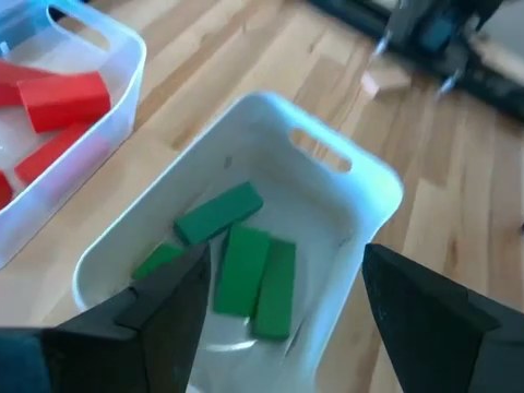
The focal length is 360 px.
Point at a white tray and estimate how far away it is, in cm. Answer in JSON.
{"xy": [328, 207], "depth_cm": 31.8}
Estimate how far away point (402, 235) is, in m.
0.34
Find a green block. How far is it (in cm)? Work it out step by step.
Location: (238, 203)
Edge pixels: (179, 237), (256, 192)
Apparent size = √((256 − 179)² + (237 − 192)²) = 89 px
True size ≈ 7.3 cm
Depth = focal length × true size / apparent size = 360 × 7.3 / 89 = 29.5 cm
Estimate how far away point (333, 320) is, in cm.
22.4
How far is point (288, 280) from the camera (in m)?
0.27
